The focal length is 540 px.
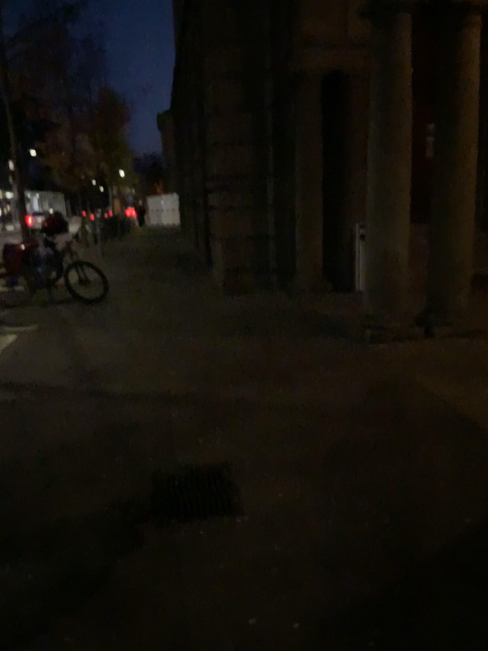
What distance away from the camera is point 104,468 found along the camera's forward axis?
3178mm

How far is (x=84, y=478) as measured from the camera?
120 inches

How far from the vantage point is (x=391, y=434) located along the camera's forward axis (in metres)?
3.41

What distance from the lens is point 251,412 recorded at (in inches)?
154

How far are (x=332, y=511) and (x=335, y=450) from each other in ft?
2.14

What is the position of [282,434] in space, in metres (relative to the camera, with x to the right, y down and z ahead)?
(0.25, 0.76, 3.54)

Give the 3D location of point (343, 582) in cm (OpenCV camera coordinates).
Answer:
(40, 104, 215)

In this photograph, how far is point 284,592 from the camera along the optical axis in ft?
6.95

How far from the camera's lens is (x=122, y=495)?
9.48 feet

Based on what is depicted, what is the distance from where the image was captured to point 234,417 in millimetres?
3850

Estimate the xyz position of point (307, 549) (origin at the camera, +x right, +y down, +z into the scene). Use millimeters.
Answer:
(281, 1005, 2373)

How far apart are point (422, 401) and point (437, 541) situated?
162cm

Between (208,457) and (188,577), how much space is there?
111 cm

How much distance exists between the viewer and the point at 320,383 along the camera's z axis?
4375 mm

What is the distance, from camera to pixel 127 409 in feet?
13.2
